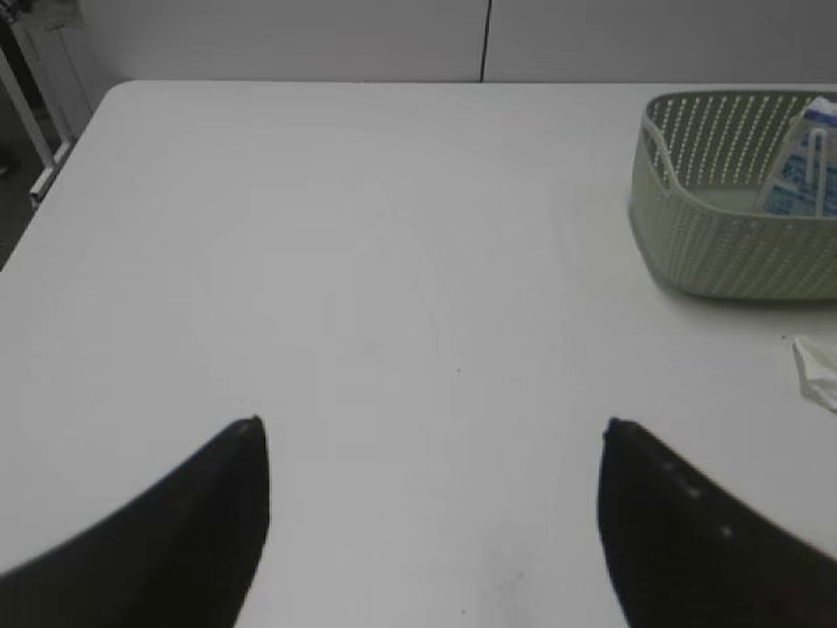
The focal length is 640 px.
can u tell if the milk is left or right of gripper right
can u tell if the basket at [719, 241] is left or right of gripper right
What is the projected distance from the fingertips to the milk along the approach direction? A rough figure will do. 0.36 m
Robot, how far forward along the tool axis is the basket from your fingertips? A rough figure will do. 0.30 m
